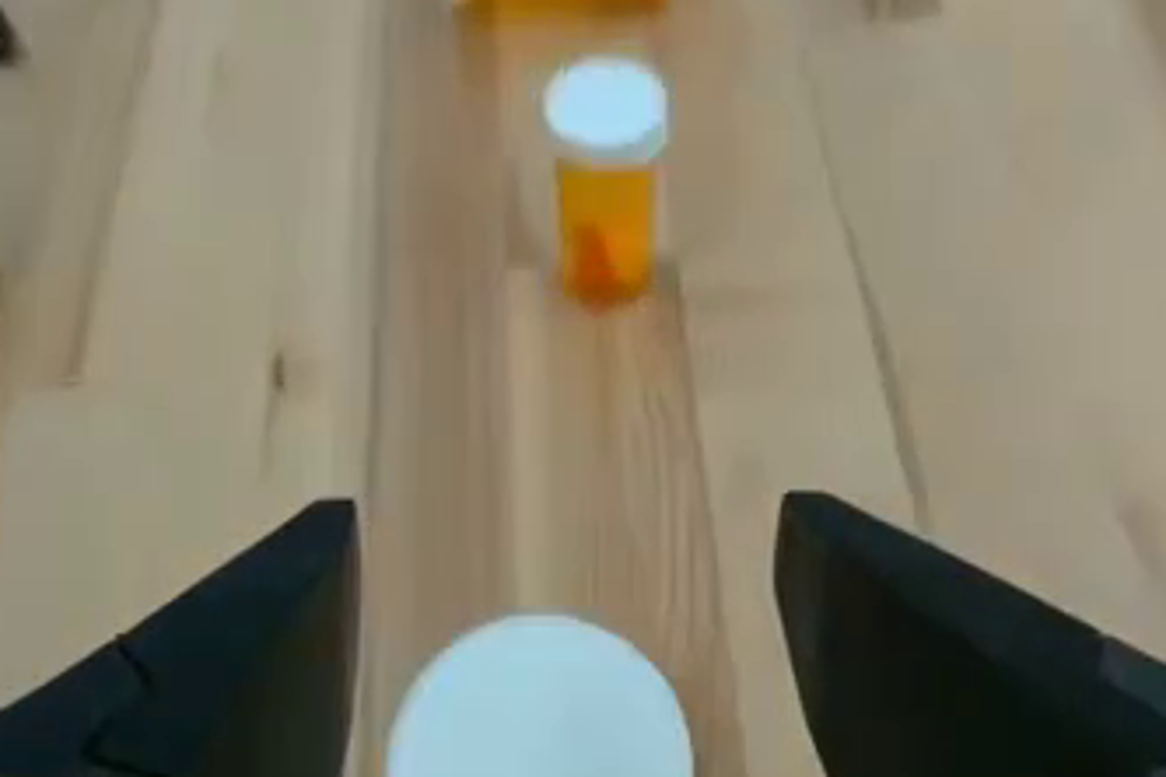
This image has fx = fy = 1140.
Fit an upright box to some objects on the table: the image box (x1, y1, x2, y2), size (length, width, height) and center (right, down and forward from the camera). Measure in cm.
orange pill bottle: [543, 56, 669, 304]; [2.6, 2.1, 6.2]; [0.5, -4.5, 27.0] cm

